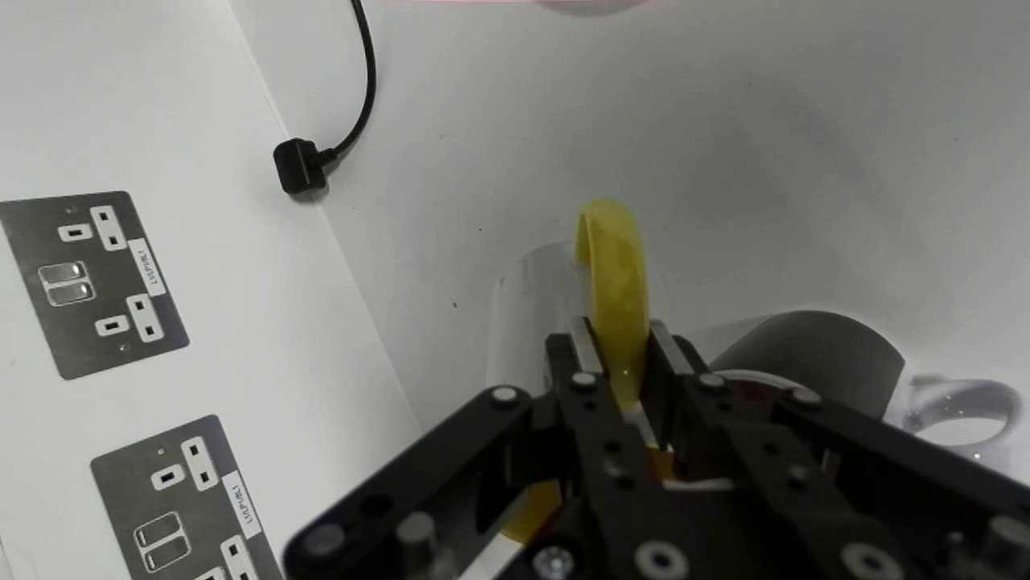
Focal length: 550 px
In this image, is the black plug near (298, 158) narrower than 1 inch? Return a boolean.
False
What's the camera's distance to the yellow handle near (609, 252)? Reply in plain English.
Close to 6.4 inches.
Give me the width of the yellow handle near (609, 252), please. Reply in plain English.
0.6 inches wide.
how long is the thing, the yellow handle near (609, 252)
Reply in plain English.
Best guess, 2.4 inches.
